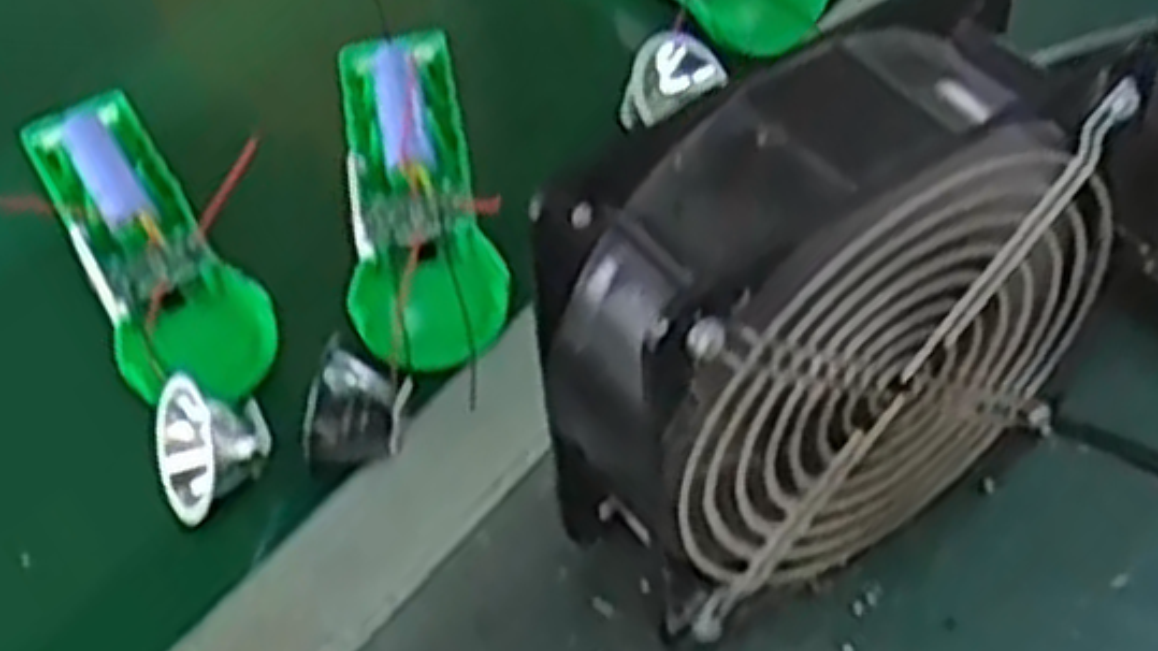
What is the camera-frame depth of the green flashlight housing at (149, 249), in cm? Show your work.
Edge pixels: (99, 94), (231, 404)
Physical span parallel to the image plane ≈ 12.2 cm
Apparent span = √((231 - 99)² + (404 - 94)²) = 337 px
Focal length ≈ 1570 px
Distance = focal length · physical span / apparent span = 1570 · 12.2 / 337 = 56.8 cm
